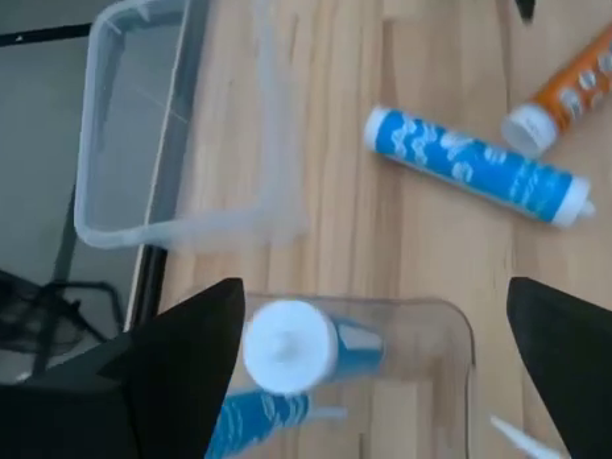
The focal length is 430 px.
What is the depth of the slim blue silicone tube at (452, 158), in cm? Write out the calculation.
Physical size ≈ 22.9 cm
Edge pixels: (365, 126), (594, 211)
Apparent size = sqrt((594 - 365)^2 + (211 - 126)^2) = 244 px
Distance = focal length * physical size / apparent size = 430 * 22.9 / 244 = 40.4 cm
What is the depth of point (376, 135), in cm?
43.9
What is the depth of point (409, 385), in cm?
40.4
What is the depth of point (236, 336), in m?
0.10
